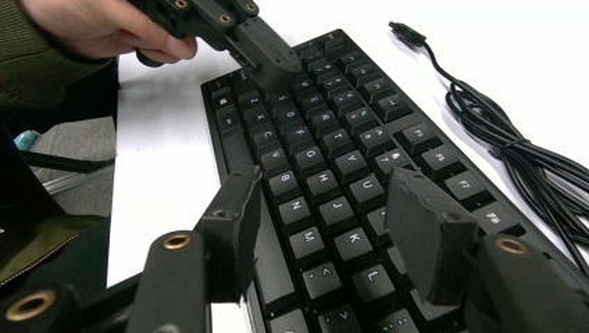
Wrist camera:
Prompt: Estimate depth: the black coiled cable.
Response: 149 mm

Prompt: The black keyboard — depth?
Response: 178 mm

